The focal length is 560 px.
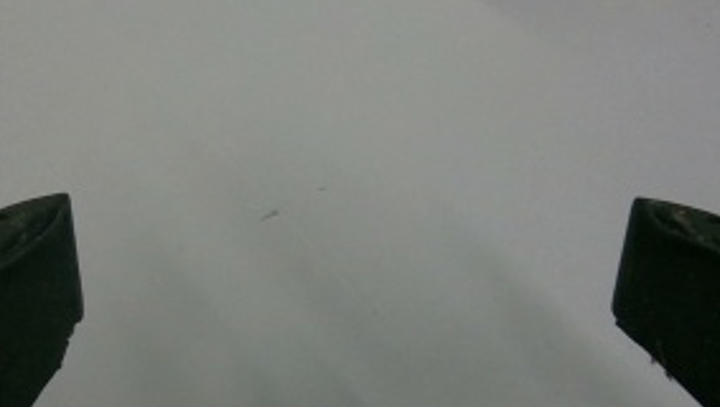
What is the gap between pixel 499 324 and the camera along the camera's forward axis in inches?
6.34

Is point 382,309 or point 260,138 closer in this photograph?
point 382,309

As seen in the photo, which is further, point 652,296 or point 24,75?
point 24,75

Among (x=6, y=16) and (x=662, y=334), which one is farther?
(x=6, y=16)

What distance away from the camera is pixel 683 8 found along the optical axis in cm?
26.1

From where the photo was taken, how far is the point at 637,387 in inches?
6.26

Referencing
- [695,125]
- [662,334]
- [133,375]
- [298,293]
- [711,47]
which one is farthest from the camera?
[711,47]

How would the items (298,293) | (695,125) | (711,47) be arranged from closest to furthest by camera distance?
(298,293), (695,125), (711,47)

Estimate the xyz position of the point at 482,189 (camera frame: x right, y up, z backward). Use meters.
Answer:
(0.039, 0.005, -0.186)

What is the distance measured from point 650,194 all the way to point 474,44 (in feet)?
0.275

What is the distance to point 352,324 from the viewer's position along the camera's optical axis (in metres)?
0.153

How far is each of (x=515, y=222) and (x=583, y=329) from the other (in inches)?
1.43

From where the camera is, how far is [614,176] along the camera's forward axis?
19.9 cm

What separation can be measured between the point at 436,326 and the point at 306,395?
4.1 centimetres

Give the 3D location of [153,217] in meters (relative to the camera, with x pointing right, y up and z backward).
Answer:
(-0.061, -0.004, -0.159)

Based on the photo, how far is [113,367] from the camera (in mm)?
135

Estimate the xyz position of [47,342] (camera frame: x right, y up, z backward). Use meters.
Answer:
(-0.043, -0.019, -0.073)

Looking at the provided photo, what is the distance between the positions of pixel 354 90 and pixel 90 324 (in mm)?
117

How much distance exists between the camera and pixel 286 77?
0.197m

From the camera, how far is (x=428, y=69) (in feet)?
0.695

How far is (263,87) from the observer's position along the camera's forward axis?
0.193m

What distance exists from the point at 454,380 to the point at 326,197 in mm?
64

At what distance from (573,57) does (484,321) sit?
126mm
